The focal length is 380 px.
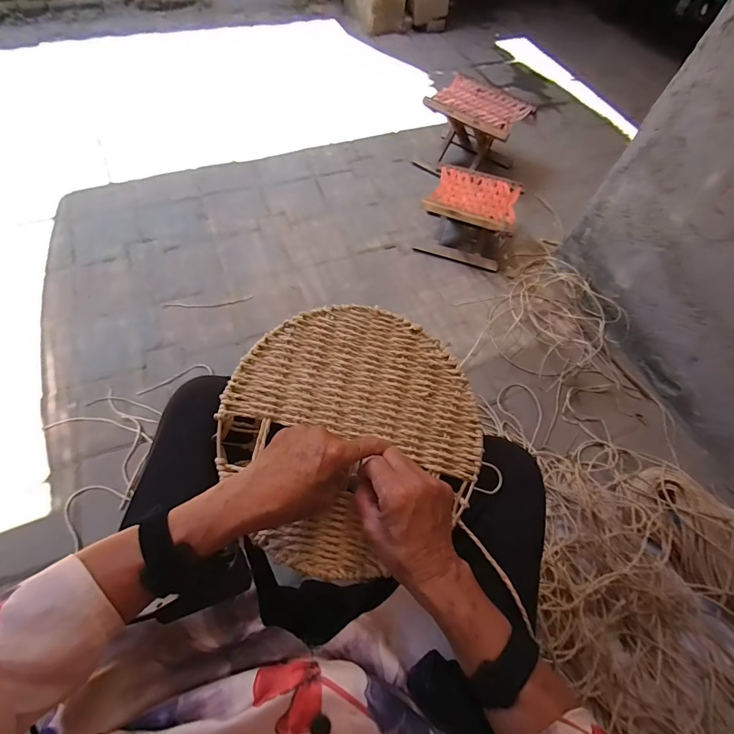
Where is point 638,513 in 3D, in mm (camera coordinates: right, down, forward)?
(606, 328, 841)

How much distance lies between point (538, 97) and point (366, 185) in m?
1.16

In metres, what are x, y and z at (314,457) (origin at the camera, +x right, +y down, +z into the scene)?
(-0.045, 0.078, 0.322)

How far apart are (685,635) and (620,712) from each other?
0.23m

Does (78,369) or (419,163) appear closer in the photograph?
(78,369)

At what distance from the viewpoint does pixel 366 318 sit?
0.44 metres

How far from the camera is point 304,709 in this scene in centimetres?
23.3

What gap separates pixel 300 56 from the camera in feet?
6.60

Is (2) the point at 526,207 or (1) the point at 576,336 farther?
(2) the point at 526,207

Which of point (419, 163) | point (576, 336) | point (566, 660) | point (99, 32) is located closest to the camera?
point (566, 660)

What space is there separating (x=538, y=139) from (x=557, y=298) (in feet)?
2.85

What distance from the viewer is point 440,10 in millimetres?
2136

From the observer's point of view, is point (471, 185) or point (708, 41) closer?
point (708, 41)

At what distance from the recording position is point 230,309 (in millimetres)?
1114

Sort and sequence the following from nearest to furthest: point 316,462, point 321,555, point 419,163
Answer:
point 316,462, point 321,555, point 419,163

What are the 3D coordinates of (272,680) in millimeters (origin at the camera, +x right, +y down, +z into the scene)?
(-61, 202, 243)

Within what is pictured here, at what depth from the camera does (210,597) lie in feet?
1.01

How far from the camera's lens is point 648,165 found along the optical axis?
3.028ft

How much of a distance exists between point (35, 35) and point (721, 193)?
2.92 meters

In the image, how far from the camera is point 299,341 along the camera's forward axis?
424 millimetres

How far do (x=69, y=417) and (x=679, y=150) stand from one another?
5.098ft

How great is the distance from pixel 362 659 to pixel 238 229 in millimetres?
1233

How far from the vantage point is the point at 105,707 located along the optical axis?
0.956 feet
